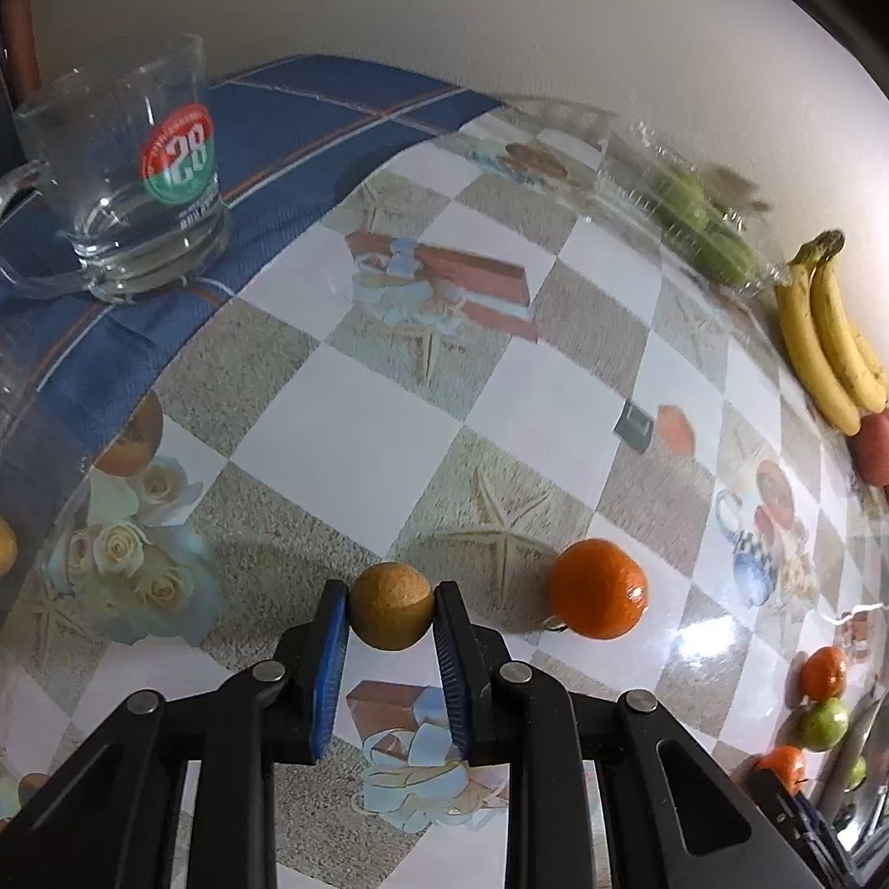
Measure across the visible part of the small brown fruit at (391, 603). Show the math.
Actual size ≈ 2.6 cm
Endpoints: (391, 562), (391, 651)
Size in pixels = 651 − 562 = 89 px
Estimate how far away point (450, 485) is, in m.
0.156
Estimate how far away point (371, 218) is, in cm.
19.2
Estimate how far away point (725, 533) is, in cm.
16.7
